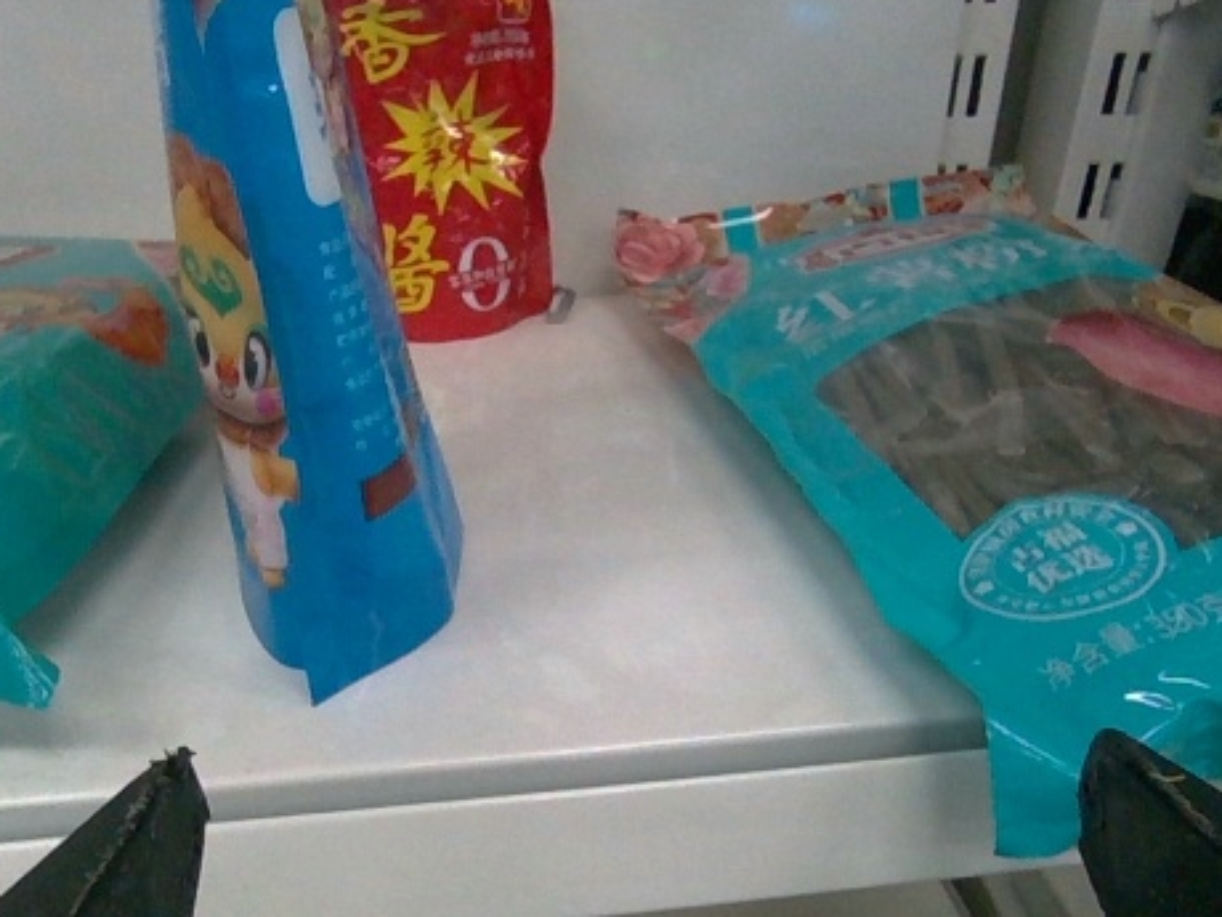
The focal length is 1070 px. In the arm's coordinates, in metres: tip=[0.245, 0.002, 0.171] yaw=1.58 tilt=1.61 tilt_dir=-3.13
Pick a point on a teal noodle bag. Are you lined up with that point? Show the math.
Teal noodle bag: pixel (1085, 477)
Where the gripper would land if it went straight down: below the picture
Gap right in the picture ≈ 0.123 m
Gap up in the picture ≈ 0.155 m
Picture right, in the arm's axes = (cos(yaw), sin(yaw)) = (cos(1.58), sin(1.58)) = (-0.009, 1.000)
Picture up, in the arm's axes = (-sin(yaw), cos(yaw)) = (-1.000, -0.009)
Move = gap right × picture right + gap up × picture up = 0.123 × (-0.009, 1.000) + 0.155 × (-1.000, -0.009) = (-0.156, 0.122) m
Goal = tip + move = (0.245, 0.002) + (-0.156, 0.122) = (0.089, 0.124) m
Length of the move = √((-0.156)² + 0.122²) = 0.198 m
Lined up (within 0.02 m)? 0.198 ≥ 0.02, so no
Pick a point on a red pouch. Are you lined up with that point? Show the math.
Red pouch: pixel (442, 19)
Where the gripper would land if it went straight down: below the picture
Gap right in the picture ≈ -0.041 m
Gap up in the picture ≈ 0.389 m
Picture right, in the arm's axes = (cos(yaw), sin(yaw)) = (cos(1.58), sin(1.58)) = (-0.009, 1.000)
Picture up, in the arm's axes = (-sin(yaw), cos(yaw)) = (-1.000, -0.009)
Move = gap right × picture right + gap up × picture up = -0.041 × (-0.009, 1.000) + 0.389 × (-1.000, -0.009) = (-0.389, -0.045) m
Goal = tip + move = (0.245, 0.002) + (-0.389, -0.045) = (-0.144, -0.043) m
Length of the move = √((-0.389)² + (-0.045)²) = 0.392 m
Lined up (within 0.02 m)? 0.392 ≥ 0.02, so no
